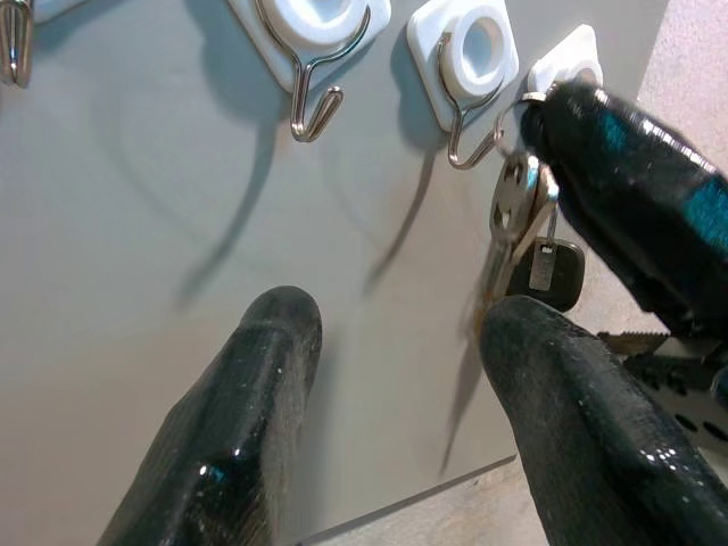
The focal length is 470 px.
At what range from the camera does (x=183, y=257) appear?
0.134 metres

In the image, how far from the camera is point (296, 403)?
80 mm

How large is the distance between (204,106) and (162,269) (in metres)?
0.046

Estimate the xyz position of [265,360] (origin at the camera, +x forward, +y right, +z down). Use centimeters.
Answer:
(7.0, -1.5, 1.3)

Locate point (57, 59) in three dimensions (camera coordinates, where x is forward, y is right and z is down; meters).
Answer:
(0.104, -0.069, -0.047)

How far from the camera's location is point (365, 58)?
0.145 metres

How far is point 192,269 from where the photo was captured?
0.136 m

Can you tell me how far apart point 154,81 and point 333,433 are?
0.141 meters

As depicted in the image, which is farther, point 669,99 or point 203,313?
point 669,99

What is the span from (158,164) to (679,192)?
13.3 centimetres

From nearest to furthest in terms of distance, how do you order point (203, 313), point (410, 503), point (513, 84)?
point (203, 313) → point (513, 84) → point (410, 503)

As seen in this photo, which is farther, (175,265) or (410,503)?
(410,503)

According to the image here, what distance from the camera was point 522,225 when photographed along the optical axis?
13.0 centimetres

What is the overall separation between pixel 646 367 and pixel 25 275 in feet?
0.560

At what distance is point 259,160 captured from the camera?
0.138m

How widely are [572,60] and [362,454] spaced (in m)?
0.190

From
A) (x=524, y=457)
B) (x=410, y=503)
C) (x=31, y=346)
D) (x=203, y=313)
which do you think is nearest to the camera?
(x=524, y=457)

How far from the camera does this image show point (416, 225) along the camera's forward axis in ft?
0.589

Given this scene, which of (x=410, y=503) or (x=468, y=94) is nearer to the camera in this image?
(x=468, y=94)

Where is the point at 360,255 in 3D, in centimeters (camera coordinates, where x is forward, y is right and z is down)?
(16.9, -0.2, -0.6)

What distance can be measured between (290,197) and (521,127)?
72 mm

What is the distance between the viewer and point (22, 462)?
0.126 metres

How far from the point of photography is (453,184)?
0.183 meters
